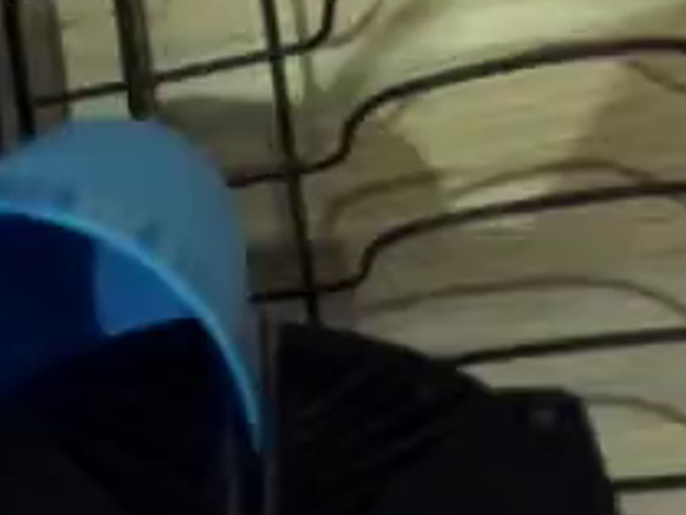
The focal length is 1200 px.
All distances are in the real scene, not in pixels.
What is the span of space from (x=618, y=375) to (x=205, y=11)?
0.433ft

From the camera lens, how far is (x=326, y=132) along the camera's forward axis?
29.2cm

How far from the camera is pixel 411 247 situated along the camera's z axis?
290mm

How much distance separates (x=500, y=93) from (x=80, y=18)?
0.351 feet

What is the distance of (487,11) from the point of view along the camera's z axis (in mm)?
286

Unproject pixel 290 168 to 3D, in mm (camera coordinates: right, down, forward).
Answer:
(-13, -21, 287)

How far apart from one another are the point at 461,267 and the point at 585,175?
36mm

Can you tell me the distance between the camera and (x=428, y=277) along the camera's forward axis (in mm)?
289

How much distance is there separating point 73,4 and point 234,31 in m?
0.043

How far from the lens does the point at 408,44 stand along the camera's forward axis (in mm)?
289

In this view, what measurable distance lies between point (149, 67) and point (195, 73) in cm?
1.2

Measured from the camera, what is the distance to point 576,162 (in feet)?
0.931

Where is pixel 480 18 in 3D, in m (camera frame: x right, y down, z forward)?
(0.032, -0.057, 0.287)

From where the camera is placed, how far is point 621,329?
0.283 m

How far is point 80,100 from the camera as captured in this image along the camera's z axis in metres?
0.300

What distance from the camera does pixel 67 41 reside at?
0.986 feet

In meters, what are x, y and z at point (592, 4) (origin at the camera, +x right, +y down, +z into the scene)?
(0.057, -0.059, 0.283)
